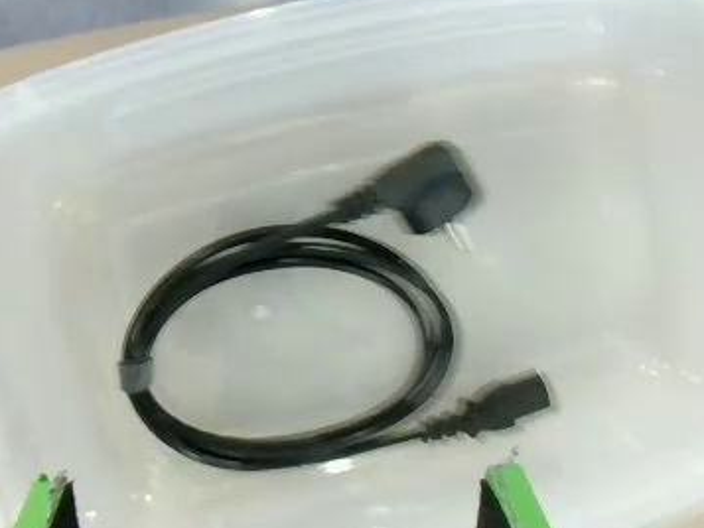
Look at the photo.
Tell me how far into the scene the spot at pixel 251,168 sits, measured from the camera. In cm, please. Depth: 32.5 cm.
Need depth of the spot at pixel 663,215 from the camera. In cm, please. Approximately 33.8 cm.
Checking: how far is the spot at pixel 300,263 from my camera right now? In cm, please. Somewhere near 32.0 cm.
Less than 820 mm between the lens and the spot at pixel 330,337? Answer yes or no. yes
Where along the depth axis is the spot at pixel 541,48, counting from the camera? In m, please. The camera is 0.308 m from the spot at pixel 541,48.
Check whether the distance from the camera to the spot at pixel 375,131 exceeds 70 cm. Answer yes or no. no
